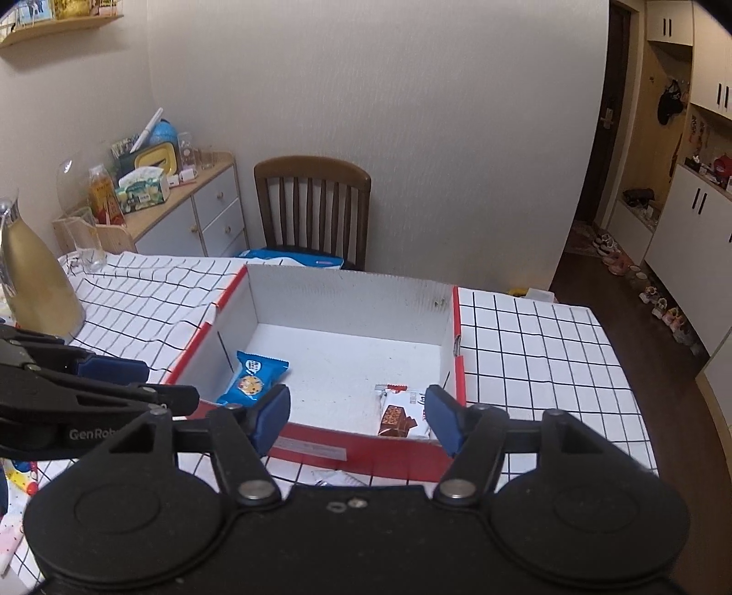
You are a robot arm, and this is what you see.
* **relative depth the surface at (390, 154) wrt the surface at (429, 433) (mm):** 708
